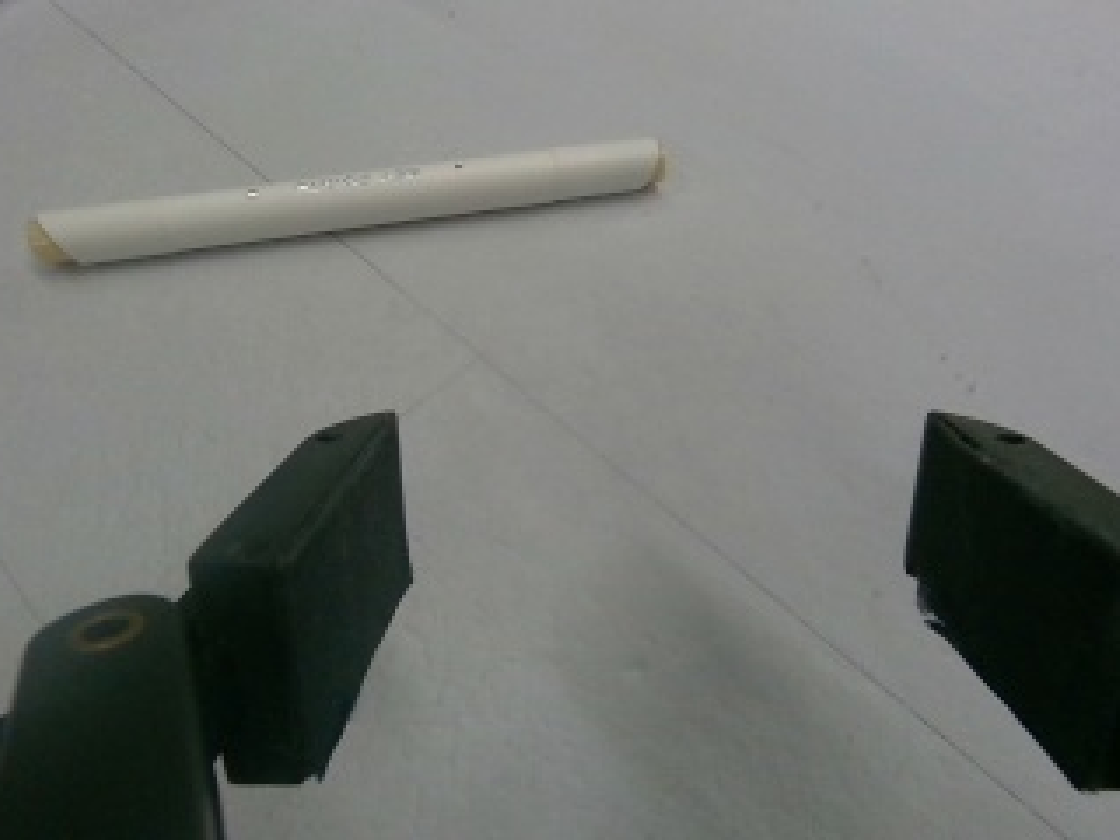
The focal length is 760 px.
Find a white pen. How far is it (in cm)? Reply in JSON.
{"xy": [348, 197], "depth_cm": 17.8}
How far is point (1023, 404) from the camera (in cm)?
16.8
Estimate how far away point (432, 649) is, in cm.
13.2
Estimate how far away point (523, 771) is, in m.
0.122
